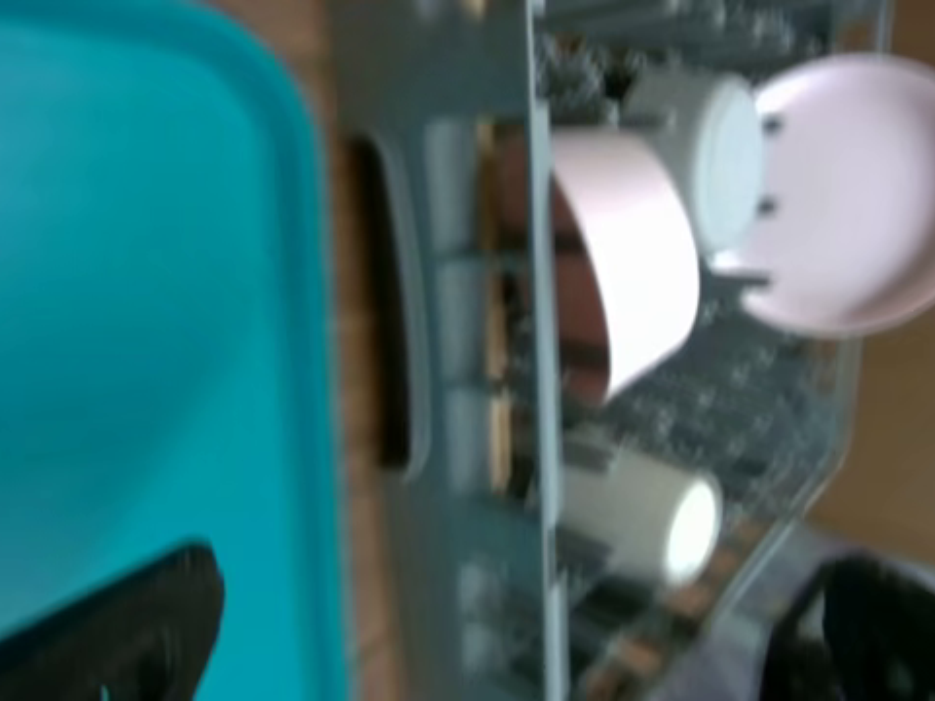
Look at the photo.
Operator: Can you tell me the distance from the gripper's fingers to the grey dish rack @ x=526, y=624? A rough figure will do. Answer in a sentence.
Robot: That's about 20 cm.
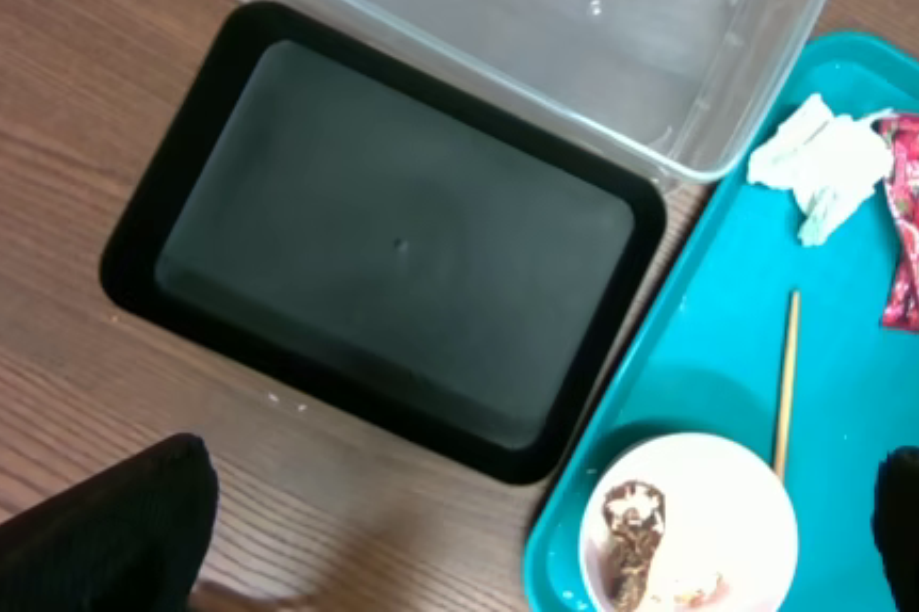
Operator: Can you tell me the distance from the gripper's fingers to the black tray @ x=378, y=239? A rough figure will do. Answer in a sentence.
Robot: That's about 33 cm.
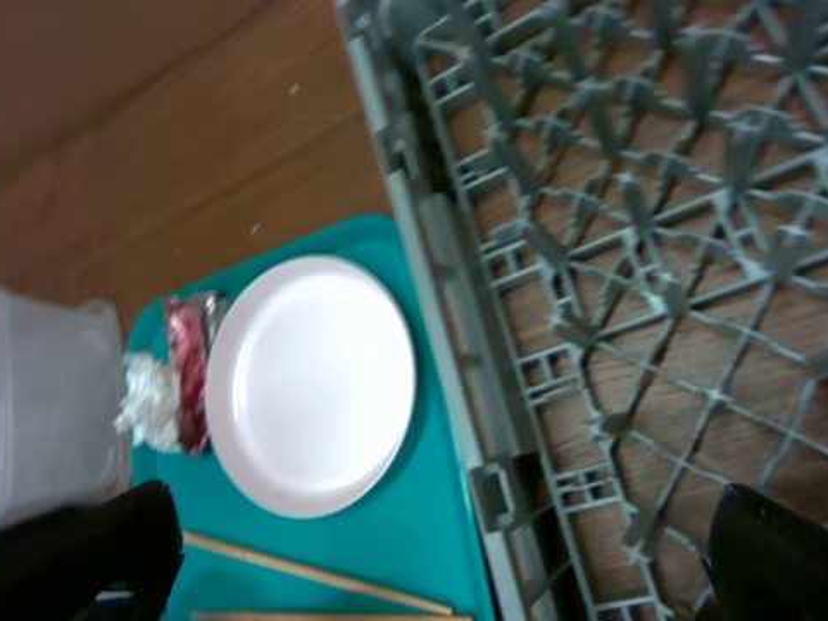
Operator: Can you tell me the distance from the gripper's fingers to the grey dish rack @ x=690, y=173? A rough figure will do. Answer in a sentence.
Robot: That's about 29 cm.
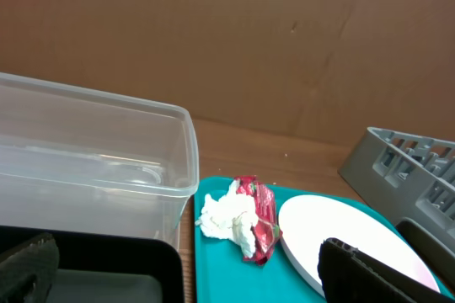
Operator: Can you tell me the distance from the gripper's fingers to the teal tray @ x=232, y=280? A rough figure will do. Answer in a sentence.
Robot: That's about 22 cm.
